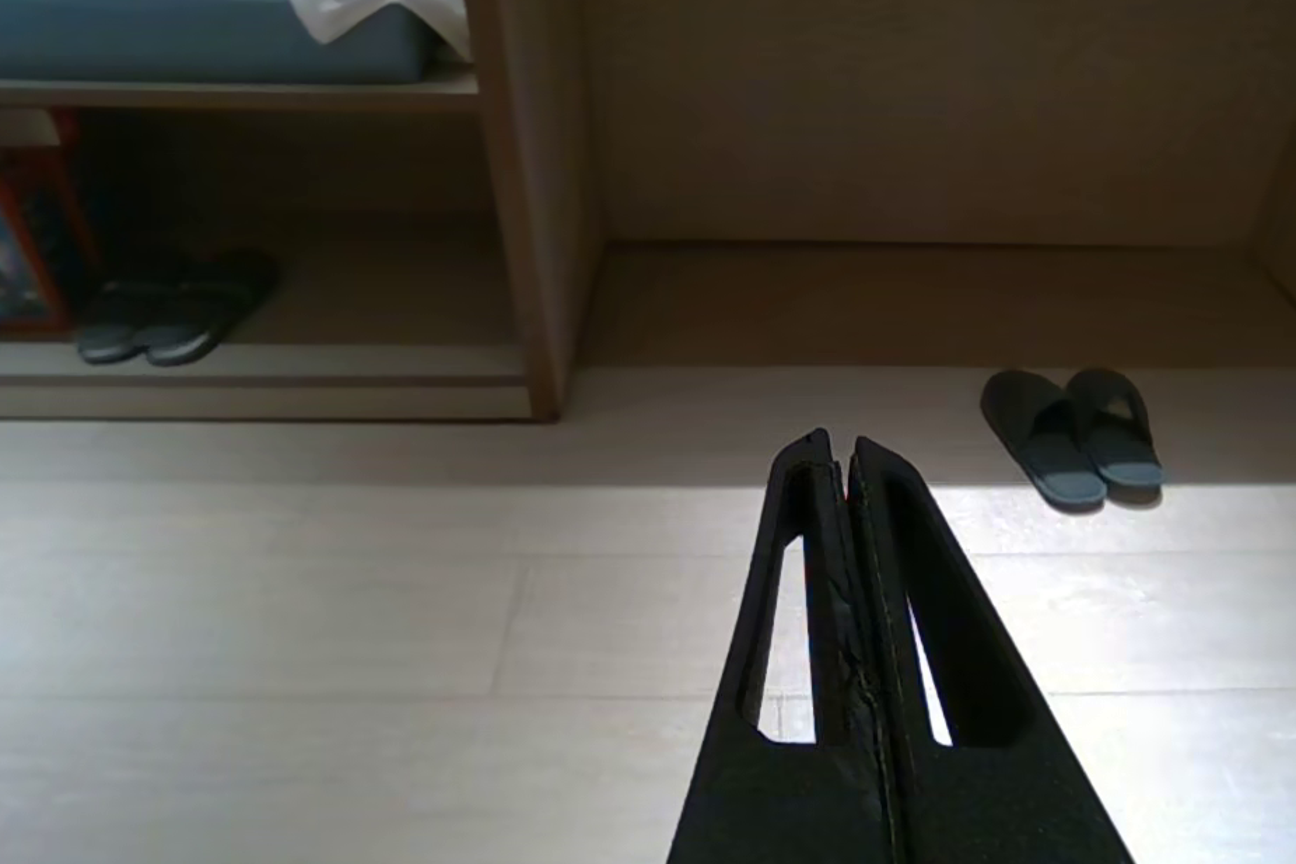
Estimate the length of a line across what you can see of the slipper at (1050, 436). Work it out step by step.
Physical span ≈ 9.9 cm
Edge pixels: (1016, 461), (1074, 420)
Span in pixels = sqrt((1074 - 1016)^2 + (461 - 420)^2) = 71 px
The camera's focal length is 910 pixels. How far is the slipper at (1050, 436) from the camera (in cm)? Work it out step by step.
Depth = focal length * physical span / span in pixels = 910 * 9.9 / 71 = 126.9 cm
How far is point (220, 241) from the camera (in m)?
1.425
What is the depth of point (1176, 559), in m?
1.061
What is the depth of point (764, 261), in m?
1.567
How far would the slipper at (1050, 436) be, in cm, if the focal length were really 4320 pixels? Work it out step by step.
Depth = focal length * physical span / span in pixels = 4320 * 9.9 / 71 = 602.4 cm
